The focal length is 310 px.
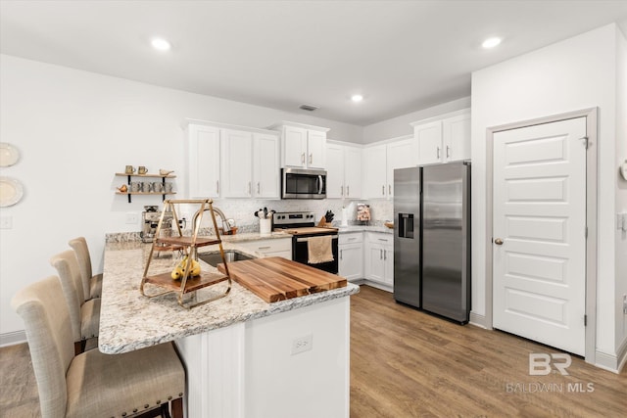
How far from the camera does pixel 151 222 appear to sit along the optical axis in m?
3.32

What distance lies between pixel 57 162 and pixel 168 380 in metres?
3.07

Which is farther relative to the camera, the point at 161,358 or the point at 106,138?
the point at 106,138

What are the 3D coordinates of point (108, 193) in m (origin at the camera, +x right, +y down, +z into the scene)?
(-2.30, -0.18, 3.43)

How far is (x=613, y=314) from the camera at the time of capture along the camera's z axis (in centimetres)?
247

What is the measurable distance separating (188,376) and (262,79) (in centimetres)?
317

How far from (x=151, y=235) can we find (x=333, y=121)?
3546 millimetres

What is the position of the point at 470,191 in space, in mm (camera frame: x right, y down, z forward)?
(1751, -196, 3404)

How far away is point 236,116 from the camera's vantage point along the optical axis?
434cm

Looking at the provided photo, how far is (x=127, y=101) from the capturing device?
3.53m

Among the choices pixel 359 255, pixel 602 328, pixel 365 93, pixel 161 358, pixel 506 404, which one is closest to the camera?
pixel 161 358

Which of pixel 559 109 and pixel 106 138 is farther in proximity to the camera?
pixel 106 138

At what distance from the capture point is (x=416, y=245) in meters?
3.82

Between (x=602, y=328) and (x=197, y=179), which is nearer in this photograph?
(x=602, y=328)

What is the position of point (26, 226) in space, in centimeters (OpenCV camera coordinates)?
(-285, 18, 304)

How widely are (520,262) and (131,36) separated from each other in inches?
163

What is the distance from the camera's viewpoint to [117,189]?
3.43 m

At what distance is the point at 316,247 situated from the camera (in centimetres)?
425

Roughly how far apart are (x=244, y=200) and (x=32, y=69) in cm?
257

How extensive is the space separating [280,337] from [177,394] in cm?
46

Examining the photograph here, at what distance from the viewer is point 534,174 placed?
9.49ft

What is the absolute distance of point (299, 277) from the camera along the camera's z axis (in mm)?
1578

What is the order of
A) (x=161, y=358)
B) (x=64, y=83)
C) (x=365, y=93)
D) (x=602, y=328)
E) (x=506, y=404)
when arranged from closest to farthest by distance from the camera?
1. (x=161, y=358)
2. (x=506, y=404)
3. (x=602, y=328)
4. (x=64, y=83)
5. (x=365, y=93)
